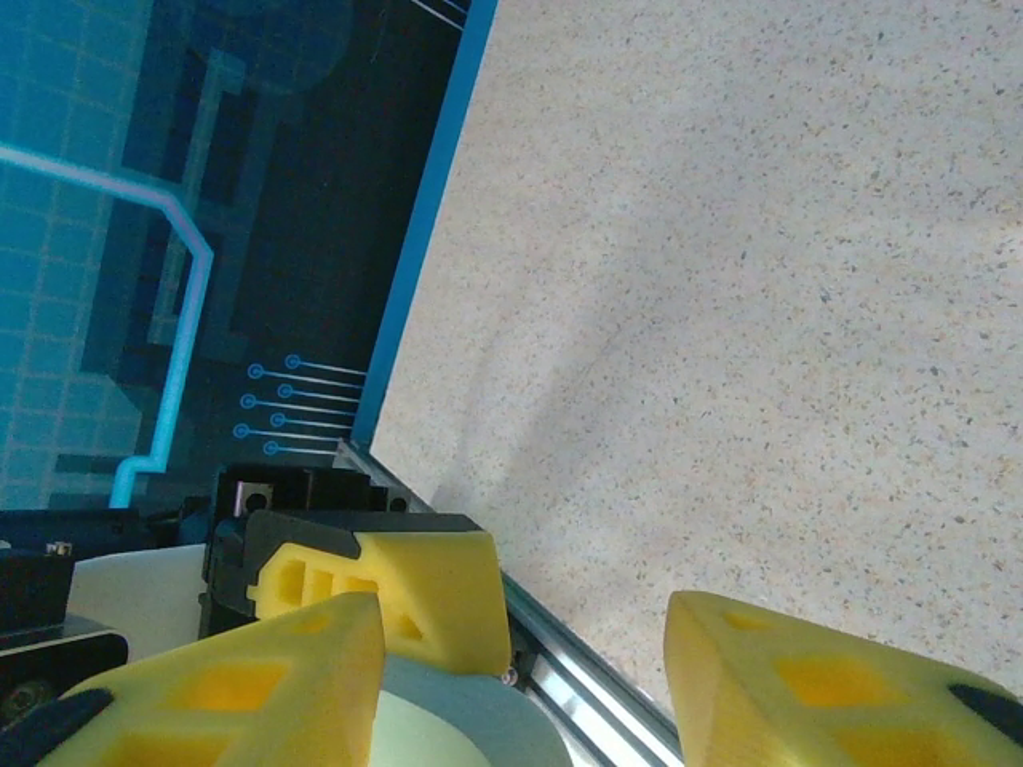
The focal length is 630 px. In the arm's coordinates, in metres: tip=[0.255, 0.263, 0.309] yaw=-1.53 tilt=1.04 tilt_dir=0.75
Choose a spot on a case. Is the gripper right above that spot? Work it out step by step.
Case: at (464, 723)
Spot straight below the gripper: (1002, 571)
Offset right in the picture ≈ -0.018 m
Offset up in the picture ≈ -0.017 m
Picture right, in the arm's axes = (cos(yaw), sin(yaw)) = (cos(-1.53), sin(-1.53)) = (0.041, -0.999)
Picture up, in the arm's axes = (-sin(yaw), cos(yaw)) = (0.999, 0.041)
Move = offset right × picture right + offset up × picture up = -0.018 × (0.041, -0.999) + (-0.017) × (0.999, 0.041) = (-0.018, 0.017) m
New position = tip + move = (0.255, 0.263) + (-0.018, 0.017) = (0.237, 0.280) m
Length of the move = √((-0.018)² + 0.017²) = 0.025 m
Lined up (within 0.02 m)? 0.025 ≥ 0.02, so no
